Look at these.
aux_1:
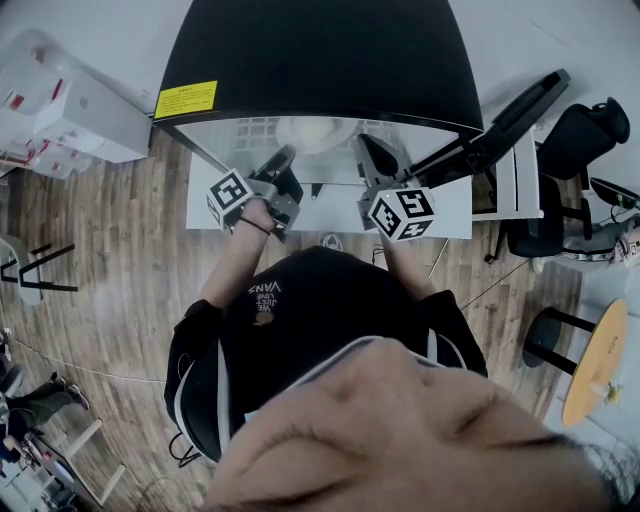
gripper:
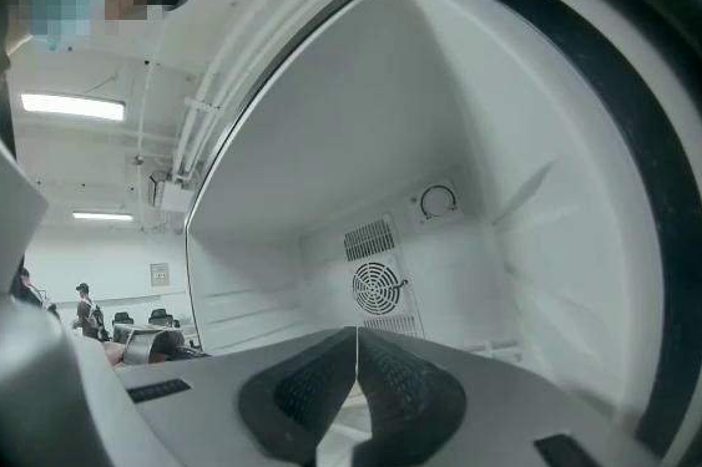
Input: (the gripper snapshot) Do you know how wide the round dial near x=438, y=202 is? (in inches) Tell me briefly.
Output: The round dial near x=438, y=202: about 1.8 in.
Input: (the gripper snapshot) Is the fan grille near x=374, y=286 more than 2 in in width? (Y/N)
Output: Y.
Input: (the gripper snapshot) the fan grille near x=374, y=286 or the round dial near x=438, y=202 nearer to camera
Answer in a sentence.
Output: The round dial is in front.
